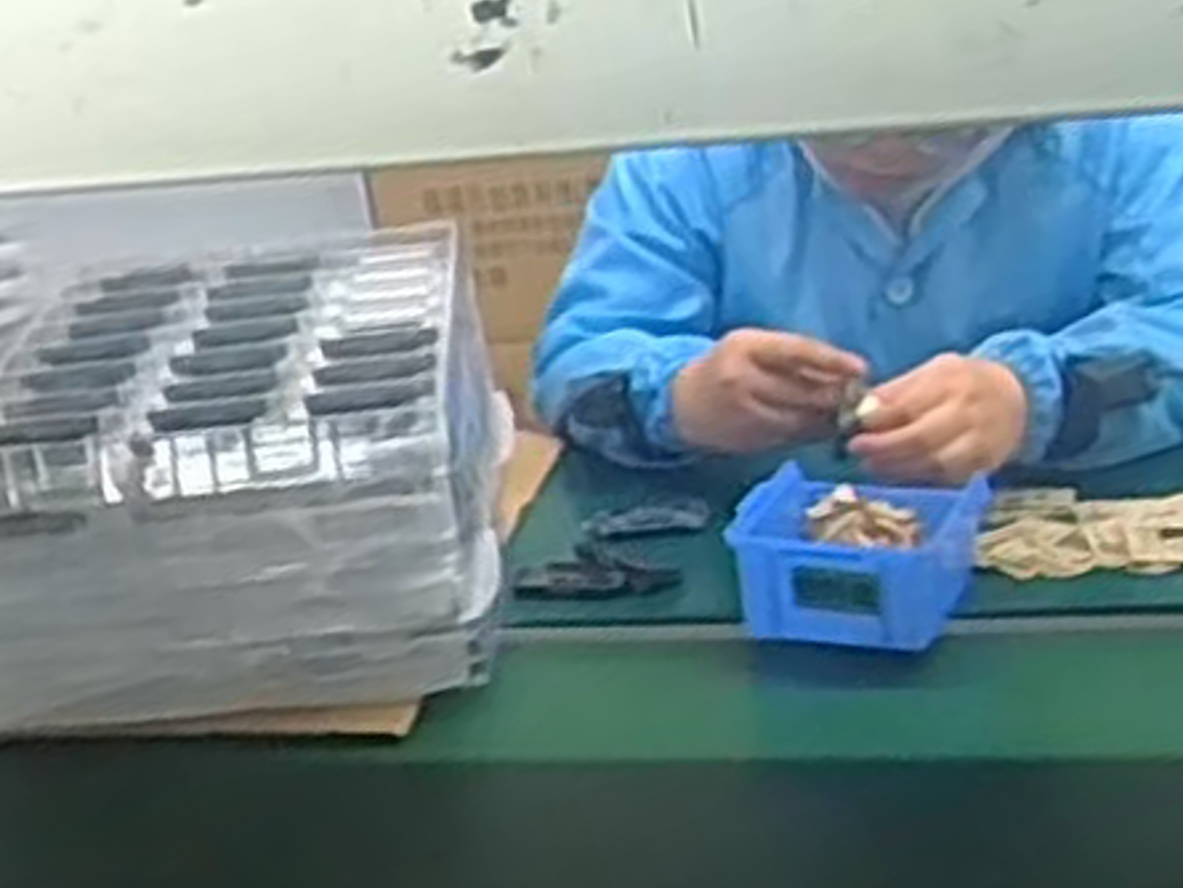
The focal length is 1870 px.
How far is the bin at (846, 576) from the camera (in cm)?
107.5
